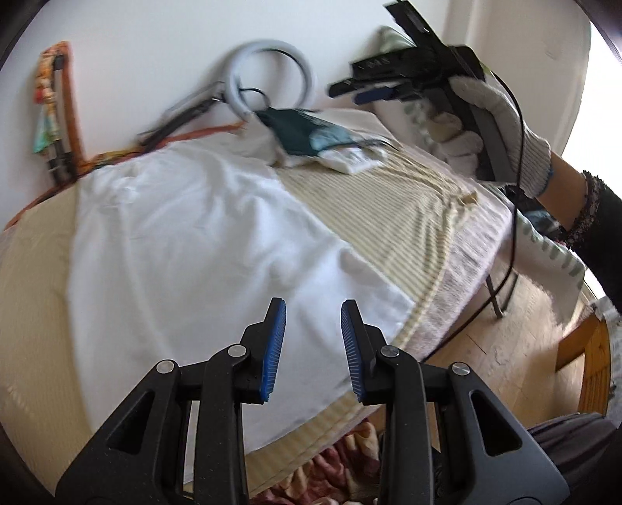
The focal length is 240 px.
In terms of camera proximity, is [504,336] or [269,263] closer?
[269,263]

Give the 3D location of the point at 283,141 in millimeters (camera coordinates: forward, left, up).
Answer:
(344, 42, 161)

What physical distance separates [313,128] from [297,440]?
44.2cm

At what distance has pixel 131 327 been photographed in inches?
6.03

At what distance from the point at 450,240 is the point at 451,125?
0.600ft

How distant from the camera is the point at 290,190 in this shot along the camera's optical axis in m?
0.328

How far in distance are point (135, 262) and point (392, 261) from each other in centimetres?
28.3

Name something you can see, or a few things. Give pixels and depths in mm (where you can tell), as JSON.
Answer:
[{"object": "striped mat", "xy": [389, 218], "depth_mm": 316}, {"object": "teal garment", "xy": [303, 131], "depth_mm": 372}, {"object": "white garment", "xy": [202, 241], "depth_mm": 236}, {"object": "cable", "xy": [515, 223]}]

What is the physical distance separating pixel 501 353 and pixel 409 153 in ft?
2.534

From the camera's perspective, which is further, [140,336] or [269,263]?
[269,263]

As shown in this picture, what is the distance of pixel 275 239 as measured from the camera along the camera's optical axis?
0.250 meters

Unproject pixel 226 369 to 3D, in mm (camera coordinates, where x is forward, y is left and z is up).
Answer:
(61, 25, -37)

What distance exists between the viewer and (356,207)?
0.323 meters

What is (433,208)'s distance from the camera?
35.2 centimetres

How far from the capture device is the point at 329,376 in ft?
0.528

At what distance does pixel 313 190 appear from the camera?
0.337 m

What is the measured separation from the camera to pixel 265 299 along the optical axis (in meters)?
0.198

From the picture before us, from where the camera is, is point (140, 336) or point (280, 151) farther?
point (280, 151)
